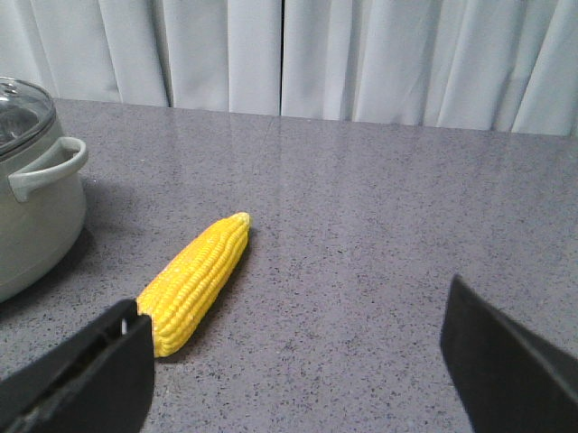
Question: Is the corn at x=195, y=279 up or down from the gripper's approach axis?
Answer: down

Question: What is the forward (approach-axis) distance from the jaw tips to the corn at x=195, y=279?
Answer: 22.2 cm

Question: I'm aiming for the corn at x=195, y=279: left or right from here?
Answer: left

